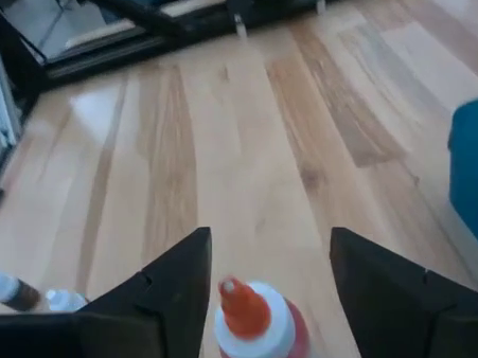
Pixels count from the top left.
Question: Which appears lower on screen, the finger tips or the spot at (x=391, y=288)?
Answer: the spot at (x=391, y=288)

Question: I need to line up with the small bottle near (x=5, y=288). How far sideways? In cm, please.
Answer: left by 17.4 centimeters

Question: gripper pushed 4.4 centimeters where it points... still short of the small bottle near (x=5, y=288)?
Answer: yep

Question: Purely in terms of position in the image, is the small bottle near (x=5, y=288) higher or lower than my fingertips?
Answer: lower

